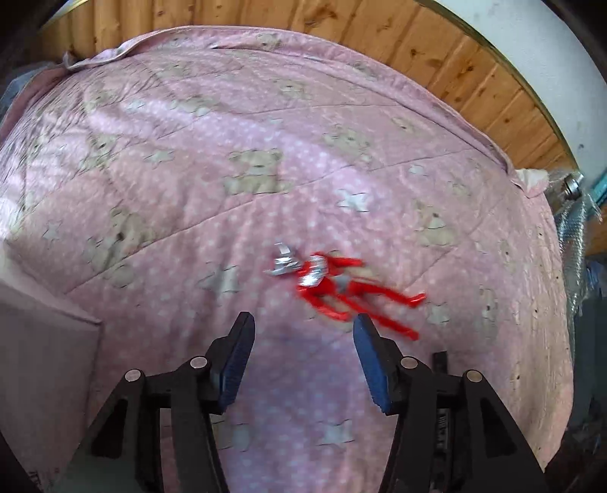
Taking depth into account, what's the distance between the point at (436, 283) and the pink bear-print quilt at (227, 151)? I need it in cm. 22.2cm.
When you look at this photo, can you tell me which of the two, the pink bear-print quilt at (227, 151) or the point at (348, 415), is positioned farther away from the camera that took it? The pink bear-print quilt at (227, 151).
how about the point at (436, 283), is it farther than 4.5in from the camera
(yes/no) Yes.
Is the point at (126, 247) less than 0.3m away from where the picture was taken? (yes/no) Yes.
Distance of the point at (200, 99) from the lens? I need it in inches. 8.1in.
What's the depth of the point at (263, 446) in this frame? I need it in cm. 10.7cm.
